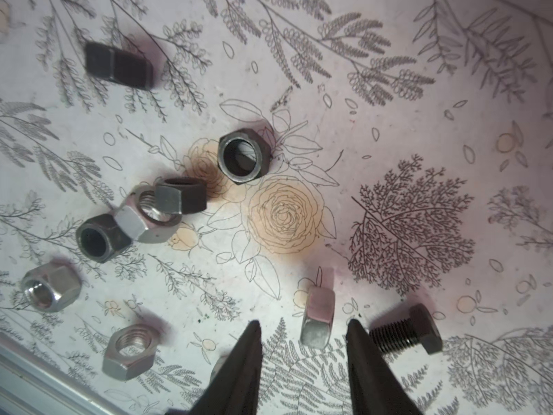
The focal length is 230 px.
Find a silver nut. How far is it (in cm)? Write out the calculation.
Location: (317, 316)
Endpoints: (303, 315), (333, 320)
Apparent size = √((333 - 303)² + (320 - 315)²) = 30 px
Real size ≈ 1.3 cm
Distance from the camera = focal length · real size / apparent size = 230 · 1.3 / 30 = 10.0 cm
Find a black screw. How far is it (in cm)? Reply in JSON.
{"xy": [407, 332], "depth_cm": 10.9}
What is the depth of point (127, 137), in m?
0.12
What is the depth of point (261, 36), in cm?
9.9
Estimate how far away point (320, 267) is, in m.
0.12
